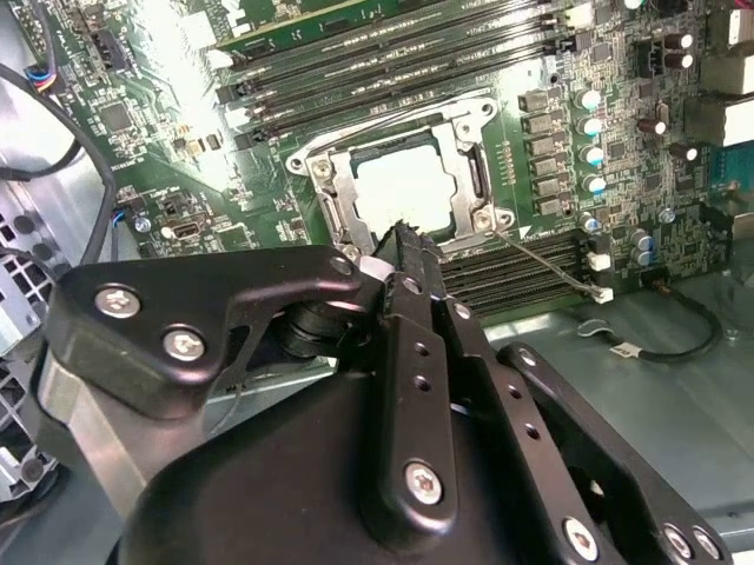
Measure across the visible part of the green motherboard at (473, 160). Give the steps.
Actual span ≈ 29.8 cm
Endpoints: (110, 160), (719, 160)
Span in the image = 719 − 110 = 609 px
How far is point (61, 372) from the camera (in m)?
0.068
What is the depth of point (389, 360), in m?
0.086
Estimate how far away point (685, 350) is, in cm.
21.5
